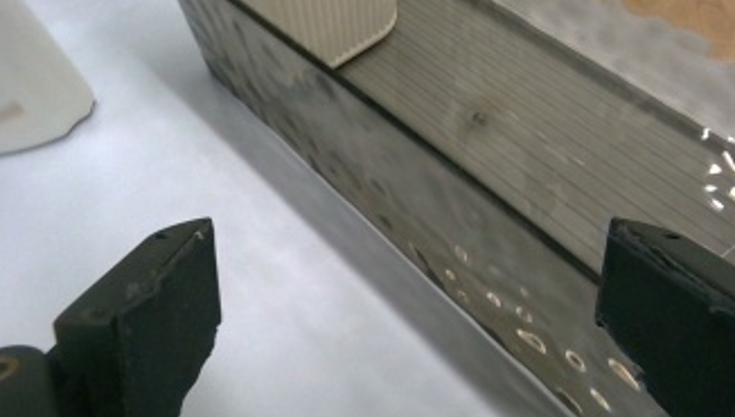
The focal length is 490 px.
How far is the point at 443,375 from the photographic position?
0.18m

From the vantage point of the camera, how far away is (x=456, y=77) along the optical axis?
9.87 inches

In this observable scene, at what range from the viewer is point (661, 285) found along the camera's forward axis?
0.08 m

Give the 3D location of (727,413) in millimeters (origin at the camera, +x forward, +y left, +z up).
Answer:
(66, -49, -28)

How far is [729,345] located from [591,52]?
0.22 metres

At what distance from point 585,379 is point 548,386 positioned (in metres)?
0.03

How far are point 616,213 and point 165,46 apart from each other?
0.25 meters

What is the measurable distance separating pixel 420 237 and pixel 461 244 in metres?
0.03

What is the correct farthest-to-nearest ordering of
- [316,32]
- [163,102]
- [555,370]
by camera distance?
[163,102] > [316,32] > [555,370]

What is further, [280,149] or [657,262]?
[280,149]

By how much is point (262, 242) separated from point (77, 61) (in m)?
0.17

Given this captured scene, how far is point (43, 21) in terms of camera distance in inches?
11.52

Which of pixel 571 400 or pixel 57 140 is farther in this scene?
pixel 57 140

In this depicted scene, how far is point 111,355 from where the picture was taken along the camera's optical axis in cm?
6.3

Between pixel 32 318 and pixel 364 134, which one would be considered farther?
pixel 32 318

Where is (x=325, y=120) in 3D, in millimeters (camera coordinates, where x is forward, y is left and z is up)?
(175, 15, 31)

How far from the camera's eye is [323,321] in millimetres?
189

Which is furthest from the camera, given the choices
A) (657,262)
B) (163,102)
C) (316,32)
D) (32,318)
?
(163,102)

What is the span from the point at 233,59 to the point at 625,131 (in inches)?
7.16

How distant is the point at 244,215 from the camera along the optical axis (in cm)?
21.6

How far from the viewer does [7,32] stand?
202 millimetres

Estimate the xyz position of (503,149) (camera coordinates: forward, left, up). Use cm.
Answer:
(22.6, -6.3, 2.7)

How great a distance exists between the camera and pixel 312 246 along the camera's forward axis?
0.21 meters
